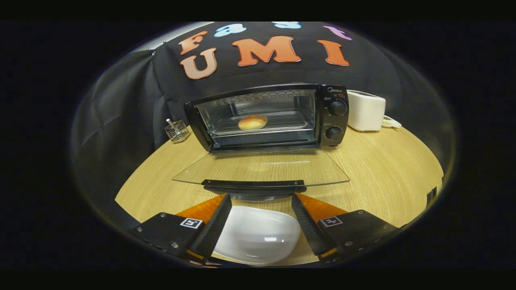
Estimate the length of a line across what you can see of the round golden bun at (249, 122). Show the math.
Actual span ≈ 7.6 cm
Edge pixels: (238, 123), (267, 121)
Apparent span = √((267 - 238)² + (123 - 121)²) = 29 px
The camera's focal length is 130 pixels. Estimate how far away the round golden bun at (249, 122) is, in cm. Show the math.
Distance from the camera = focal length · actual span / apparent span = 130 · 7.6 / 29 = 34.1 cm
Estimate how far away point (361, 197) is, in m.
0.173
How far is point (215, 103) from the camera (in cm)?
28.7
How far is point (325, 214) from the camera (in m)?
0.090
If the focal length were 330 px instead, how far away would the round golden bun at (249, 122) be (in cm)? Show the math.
Distance from the camera = focal length · actual span / apparent span = 330 · 7.6 / 29 = 86.5 cm
